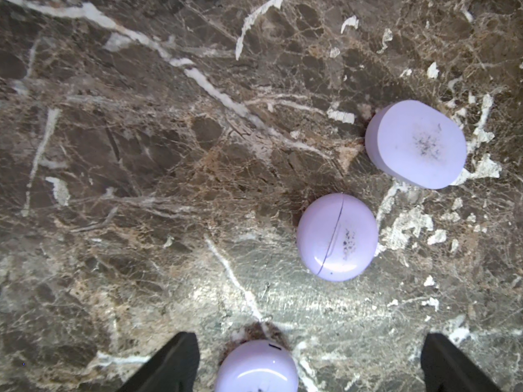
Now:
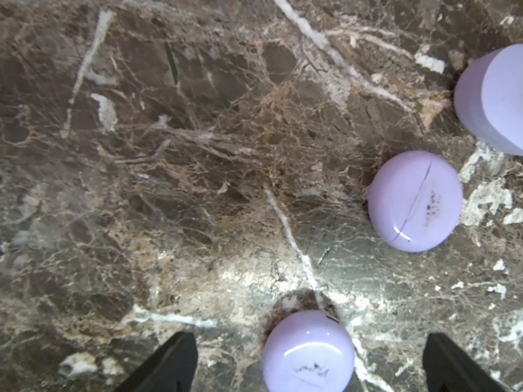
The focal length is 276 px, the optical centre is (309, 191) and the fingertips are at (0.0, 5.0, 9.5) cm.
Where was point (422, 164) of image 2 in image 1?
[335, 206]
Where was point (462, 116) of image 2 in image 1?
[373, 159]
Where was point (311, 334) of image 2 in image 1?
[255, 362]
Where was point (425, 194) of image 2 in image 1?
[340, 232]
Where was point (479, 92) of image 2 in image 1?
[376, 143]
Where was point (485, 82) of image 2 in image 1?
[379, 134]
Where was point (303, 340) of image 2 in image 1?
[248, 368]
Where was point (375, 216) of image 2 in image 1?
[302, 254]
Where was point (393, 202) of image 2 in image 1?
[314, 242]
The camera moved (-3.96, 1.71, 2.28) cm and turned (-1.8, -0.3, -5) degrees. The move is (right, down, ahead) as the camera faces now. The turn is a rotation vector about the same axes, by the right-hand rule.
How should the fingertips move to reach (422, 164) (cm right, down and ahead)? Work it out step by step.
Same point in image 1: (335, 206)
Lens distortion: small
With the camera's turn undone = (335, 206) rotated by (1.8, 0.3, 5) degrees = (335, 200)
Parallax in x = 335 − 422 = -87 px
Pixels from centre = 335 − 309 = 26 px
Depth = (focal length × move right − pixels from centre × move ahead) / parallax = (276 × (-3.96) − 26 × 2.28) / (-87) = (-1092.96 − 59.28) / (-87) = -1152.24 / (-87) = 13.2 cm
Right of the camera = (x − centre x) × depth / focal length = (422 − 309) × 13.2 / 276 = 5.4 cm
Down from the camera = (y − centre y) × depth / focal length = (164 − 191) × 13.2 / 276 = -1.3 cm
Offset = (right, down, depth) − fingertips = (5.4, -1.3, 13.2) − (0.0, 5.0, 9.5) = (5.4, -6.3, 3.7) cm
Between the fingers? no
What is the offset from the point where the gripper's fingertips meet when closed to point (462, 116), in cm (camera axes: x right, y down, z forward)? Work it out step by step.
Same point in image 1: (373, 159)
Lens distortion: small
With the camera's turn undone = (373, 159) rotated by (1.8, 0.3, 5) degrees = (378, 156)
Parallax in x = 378 − 462 = -84 px
Pixels from centre = 378 − 309 = 69 px
Depth = (focal length × move right − pixels from centre × move ahead) / parallax = (276 × (-3.96) − 69 × 2.28) / (-84) = (-1092.96 − 157.32) / (-84) = -1250.28 / (-84) = 14.9 cm
Right of the camera ≈ 8.3 cm
Down from the camera ≈ -3.8 cm
Offset = (right, down, depth) − fingertips = (8.3, -3.8, 14.9) − (0.0, 5.0, 9.5) = (8.3, -8.8, 5.4) cm
Between the fingers? no
